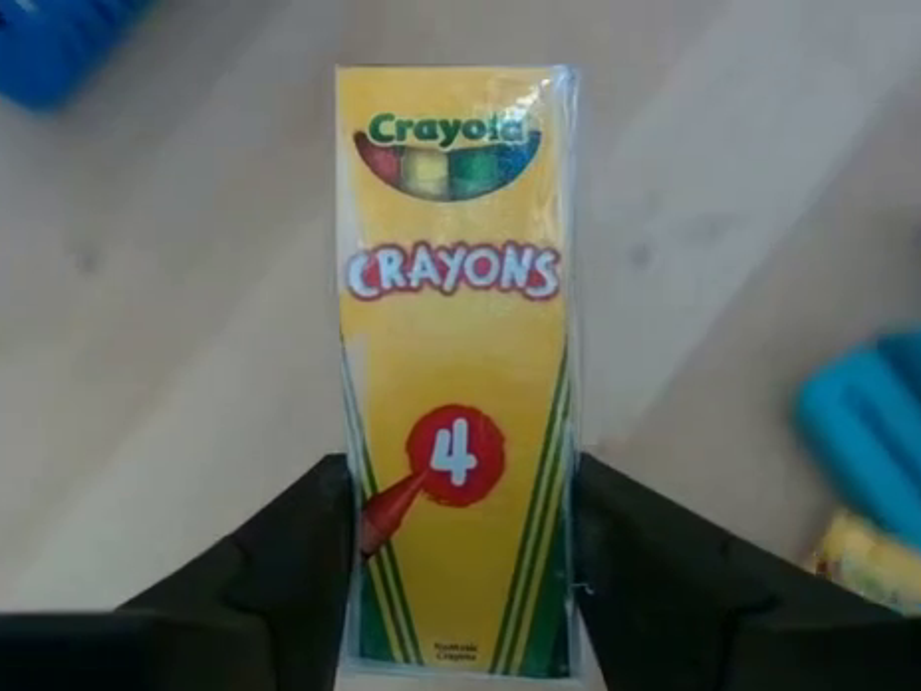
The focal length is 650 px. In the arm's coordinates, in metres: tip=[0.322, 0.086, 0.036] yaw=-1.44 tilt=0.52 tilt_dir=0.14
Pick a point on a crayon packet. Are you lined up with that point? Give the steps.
Crayon packet: at (459, 358)
Going straight down, the gripper lands at: (451, 475)
Offset right in the image: about 0.000 m
Offset up in the image: about 0.018 m
Image right, in the arm's axes = (cos(yaw), sin(yaw)) = (cos(-1.44), sin(-1.44)) = (0.130, -0.991)
Image up, in the arm's axes = (-sin(yaw), cos(yaw)) = (0.991, 0.130)
Move = offset right * image right + offset up * image up = 0.000 * (0.130, -0.991) + 0.018 * (0.991, 0.130) = (0.018, 0.002) m
Target = tip + move = (0.322, 0.086) + (0.018, 0.002) = (0.340, 0.088) m
Distance to move = sqrt(0.018^2 + 0.002^2) = 0.018 m
Lined up (within 0.02 m)? 0.018 < 0.02, so yes
